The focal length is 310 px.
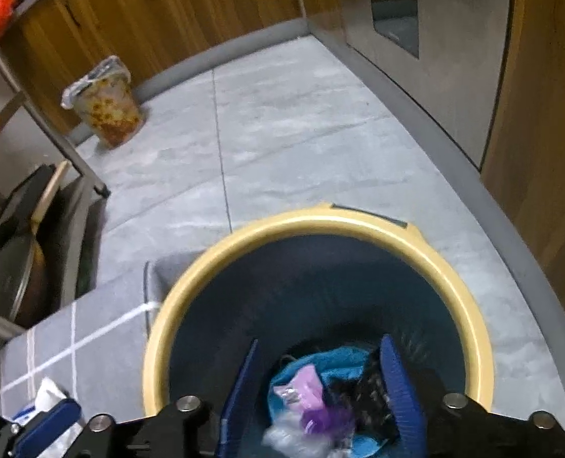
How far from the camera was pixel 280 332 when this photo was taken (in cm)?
35.8

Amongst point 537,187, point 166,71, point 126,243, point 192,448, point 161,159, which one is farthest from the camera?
point 166,71

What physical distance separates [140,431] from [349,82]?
952 millimetres

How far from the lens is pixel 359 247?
247 mm

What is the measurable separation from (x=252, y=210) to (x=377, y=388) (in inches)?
17.39

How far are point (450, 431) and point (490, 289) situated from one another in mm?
461

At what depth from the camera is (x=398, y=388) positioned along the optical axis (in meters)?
0.081

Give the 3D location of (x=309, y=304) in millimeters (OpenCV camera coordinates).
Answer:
(29, 82, 333)

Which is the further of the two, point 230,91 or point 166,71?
point 166,71

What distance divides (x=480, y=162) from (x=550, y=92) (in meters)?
0.201

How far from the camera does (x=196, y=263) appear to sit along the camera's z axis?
0.260 meters

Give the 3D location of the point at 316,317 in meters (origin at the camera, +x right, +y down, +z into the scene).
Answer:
(0.039, 0.104, 0.355)

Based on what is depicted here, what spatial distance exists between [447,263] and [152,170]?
33.93 inches

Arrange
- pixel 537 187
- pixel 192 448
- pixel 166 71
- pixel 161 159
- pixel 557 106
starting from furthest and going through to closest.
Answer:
pixel 166 71 > pixel 161 159 > pixel 537 187 > pixel 557 106 > pixel 192 448

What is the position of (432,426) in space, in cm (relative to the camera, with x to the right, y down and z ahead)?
(3.5, 4.8, 5.8)

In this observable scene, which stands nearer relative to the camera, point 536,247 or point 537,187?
point 537,187

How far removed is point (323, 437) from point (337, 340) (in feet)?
0.443

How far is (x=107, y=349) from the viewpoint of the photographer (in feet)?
0.913

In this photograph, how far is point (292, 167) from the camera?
687 mm

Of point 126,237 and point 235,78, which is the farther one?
point 235,78

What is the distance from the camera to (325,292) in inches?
12.43

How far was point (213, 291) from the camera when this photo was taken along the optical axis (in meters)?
0.265

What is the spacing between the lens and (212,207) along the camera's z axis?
2.257 feet
